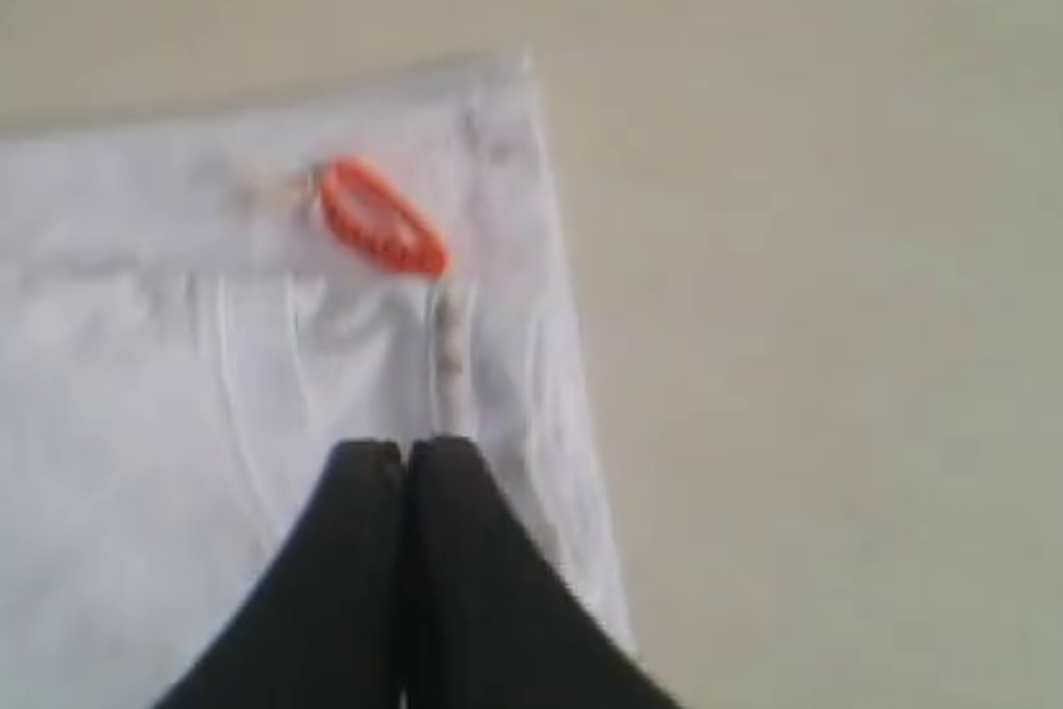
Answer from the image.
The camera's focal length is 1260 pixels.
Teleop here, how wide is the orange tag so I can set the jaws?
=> 21 millimetres
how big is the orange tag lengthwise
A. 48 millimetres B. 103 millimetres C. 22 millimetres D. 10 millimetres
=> A
